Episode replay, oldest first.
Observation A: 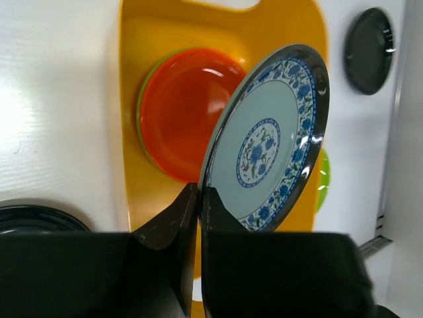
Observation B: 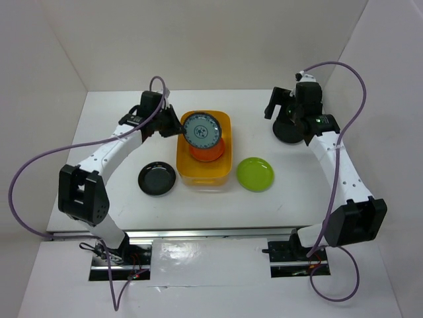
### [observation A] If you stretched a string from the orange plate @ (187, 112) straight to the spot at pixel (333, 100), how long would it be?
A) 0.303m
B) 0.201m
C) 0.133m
A

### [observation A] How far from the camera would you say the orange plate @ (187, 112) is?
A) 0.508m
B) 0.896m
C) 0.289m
C

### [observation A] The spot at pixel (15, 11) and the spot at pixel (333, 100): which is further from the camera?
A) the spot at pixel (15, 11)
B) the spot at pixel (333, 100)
B

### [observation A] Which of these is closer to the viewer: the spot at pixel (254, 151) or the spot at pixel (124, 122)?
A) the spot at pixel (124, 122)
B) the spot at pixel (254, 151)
B

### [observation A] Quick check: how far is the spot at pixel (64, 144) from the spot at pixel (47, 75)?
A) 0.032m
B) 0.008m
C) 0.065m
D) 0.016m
C

